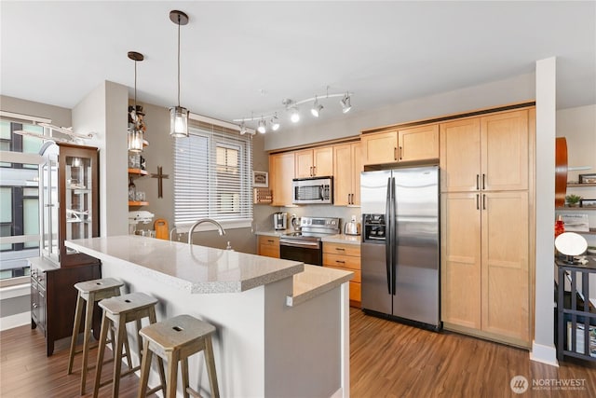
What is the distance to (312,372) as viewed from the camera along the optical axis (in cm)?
161

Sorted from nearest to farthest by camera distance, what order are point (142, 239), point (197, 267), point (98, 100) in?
1. point (197, 267)
2. point (142, 239)
3. point (98, 100)

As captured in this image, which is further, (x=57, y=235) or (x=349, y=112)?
(x=349, y=112)

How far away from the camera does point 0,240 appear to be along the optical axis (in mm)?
3201

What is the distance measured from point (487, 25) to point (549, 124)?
1.10 metres

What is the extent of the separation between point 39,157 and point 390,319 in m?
4.62

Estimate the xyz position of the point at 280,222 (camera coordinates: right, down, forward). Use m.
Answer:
(-0.31, 0.42, 5.20)

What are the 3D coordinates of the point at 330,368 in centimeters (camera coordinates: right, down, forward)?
(20, 105, 177)

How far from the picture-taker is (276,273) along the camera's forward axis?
1296 millimetres

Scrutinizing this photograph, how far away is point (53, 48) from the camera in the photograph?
2.29 m

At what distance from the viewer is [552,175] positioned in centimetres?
246

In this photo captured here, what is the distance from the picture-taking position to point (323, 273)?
6.15 ft

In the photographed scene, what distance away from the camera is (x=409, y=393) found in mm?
2113

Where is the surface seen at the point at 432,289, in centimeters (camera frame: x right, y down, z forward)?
(147, 99, 311)

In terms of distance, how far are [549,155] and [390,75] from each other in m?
1.57

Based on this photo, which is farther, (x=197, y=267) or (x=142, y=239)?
(x=142, y=239)

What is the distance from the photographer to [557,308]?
2.59 m

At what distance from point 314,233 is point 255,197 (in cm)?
119

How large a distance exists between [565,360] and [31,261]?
17.6ft

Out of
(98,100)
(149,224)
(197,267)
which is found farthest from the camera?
(149,224)

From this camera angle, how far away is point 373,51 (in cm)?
240

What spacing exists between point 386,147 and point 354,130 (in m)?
0.75

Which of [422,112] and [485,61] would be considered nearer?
[485,61]
